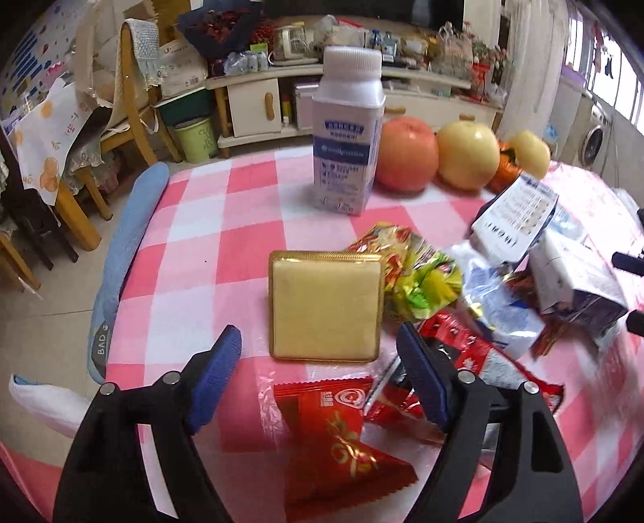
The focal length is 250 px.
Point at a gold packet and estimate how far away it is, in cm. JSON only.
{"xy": [325, 298], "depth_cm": 12.4}
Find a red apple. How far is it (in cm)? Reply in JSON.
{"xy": [407, 155], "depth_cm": 19.3}
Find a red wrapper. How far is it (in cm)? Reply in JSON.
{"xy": [334, 472], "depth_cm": 7.0}
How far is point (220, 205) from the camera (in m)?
0.226
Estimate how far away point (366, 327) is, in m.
0.122
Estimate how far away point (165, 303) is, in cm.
15.9
